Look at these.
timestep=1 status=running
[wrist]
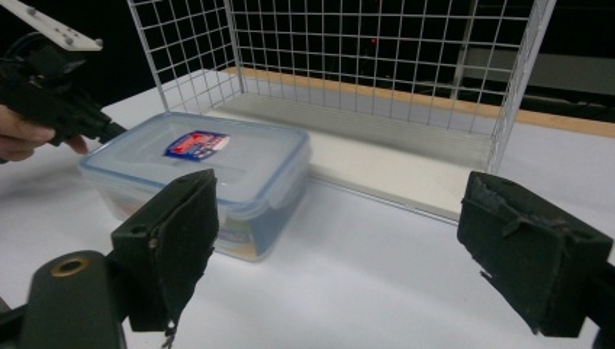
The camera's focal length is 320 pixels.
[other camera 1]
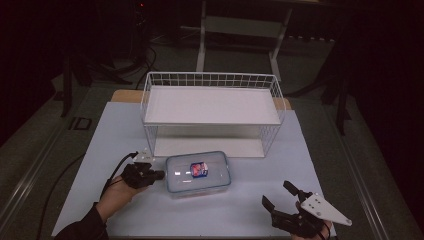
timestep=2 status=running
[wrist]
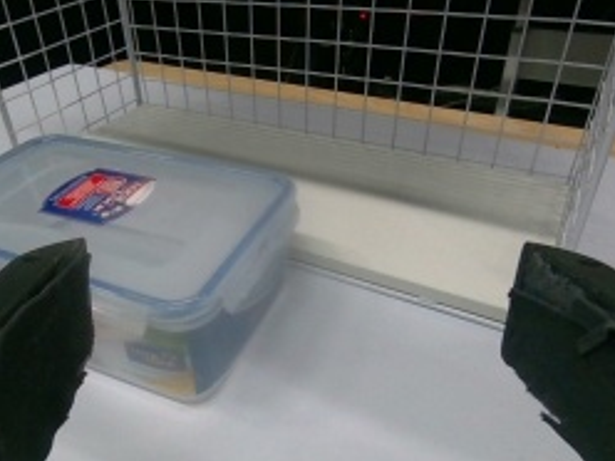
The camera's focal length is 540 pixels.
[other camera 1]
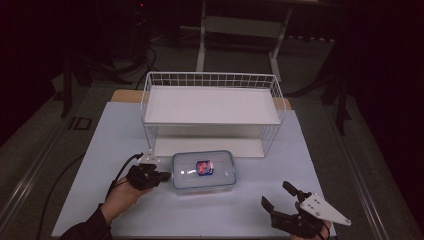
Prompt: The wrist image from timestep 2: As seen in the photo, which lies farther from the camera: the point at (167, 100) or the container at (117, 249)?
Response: For the point at (167, 100) versus the container at (117, 249), the deeper object is the point at (167, 100).

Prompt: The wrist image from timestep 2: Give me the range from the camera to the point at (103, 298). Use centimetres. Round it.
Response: The distance between the lens and the point at (103, 298) is 22cm.

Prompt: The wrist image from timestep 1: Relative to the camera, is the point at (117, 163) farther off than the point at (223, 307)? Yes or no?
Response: Yes

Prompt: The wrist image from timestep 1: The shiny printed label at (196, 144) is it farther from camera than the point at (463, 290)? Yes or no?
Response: Yes

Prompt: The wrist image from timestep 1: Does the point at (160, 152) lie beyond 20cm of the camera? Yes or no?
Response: Yes

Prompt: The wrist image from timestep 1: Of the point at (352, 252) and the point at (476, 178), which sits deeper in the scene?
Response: Of the pair the point at (352, 252) and the point at (476, 178), the one farther out is the point at (352, 252).

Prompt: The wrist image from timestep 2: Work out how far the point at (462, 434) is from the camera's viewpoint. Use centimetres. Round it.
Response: In camera coordinates, the point at (462, 434) has a depth of 25cm.

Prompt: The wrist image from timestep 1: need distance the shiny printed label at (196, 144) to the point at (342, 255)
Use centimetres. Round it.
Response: The segment joining the shiny printed label at (196, 144) and the point at (342, 255) has a length of 17cm.

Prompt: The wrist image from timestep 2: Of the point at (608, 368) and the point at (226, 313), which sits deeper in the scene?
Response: Comparing the point at (226, 313) and the point at (608, 368), the more distant object is the point at (226, 313).

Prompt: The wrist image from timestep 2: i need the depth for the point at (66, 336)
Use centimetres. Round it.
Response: The camera sees the point at (66, 336) at a depth of 8cm.

